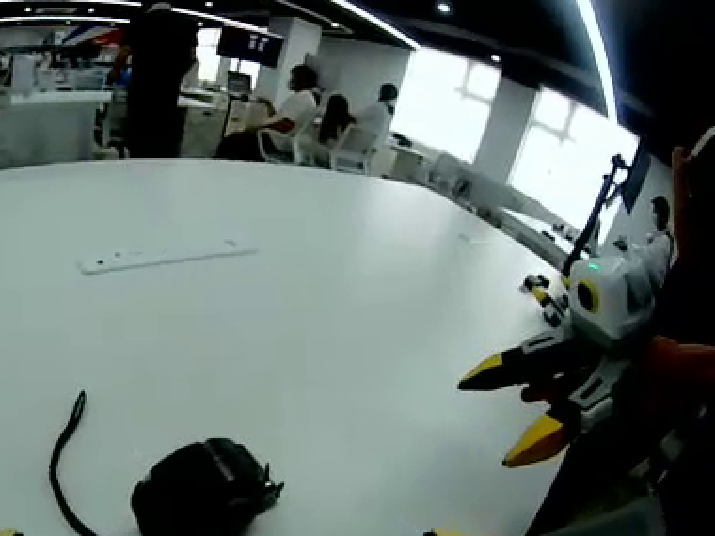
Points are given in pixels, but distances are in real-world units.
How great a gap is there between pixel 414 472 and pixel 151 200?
26.89 inches

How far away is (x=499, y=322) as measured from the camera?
30.98 inches

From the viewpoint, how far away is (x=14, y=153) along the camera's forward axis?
28.58 inches

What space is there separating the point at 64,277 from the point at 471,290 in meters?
0.784

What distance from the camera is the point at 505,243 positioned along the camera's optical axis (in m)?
1.555

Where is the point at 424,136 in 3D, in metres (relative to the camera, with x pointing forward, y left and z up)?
(6.094, -1.153, 2.091)

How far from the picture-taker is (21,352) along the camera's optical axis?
0.919 feet

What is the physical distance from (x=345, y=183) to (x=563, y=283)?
3.036 ft

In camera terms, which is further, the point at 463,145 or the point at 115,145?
the point at 463,145

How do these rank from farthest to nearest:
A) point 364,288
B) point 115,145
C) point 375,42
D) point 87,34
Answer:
1. point 375,42
2. point 87,34
3. point 115,145
4. point 364,288

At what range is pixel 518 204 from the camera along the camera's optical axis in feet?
16.939

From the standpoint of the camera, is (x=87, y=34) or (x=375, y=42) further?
(x=375, y=42)

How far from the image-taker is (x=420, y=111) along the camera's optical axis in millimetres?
6090

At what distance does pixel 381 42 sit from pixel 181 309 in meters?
7.107

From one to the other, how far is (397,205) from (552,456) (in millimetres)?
1144

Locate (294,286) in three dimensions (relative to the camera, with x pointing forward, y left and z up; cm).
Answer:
(58.7, 9.4, -2.8)

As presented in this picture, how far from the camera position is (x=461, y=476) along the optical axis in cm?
37.1

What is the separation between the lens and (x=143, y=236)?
0.571m

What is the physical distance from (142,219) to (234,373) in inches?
16.04

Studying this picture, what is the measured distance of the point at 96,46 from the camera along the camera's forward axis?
4.491 meters

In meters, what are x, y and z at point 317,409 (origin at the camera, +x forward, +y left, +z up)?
(0.380, 0.038, -0.140)

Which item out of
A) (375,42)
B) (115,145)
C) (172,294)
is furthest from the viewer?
(375,42)

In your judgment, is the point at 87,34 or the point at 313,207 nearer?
the point at 313,207
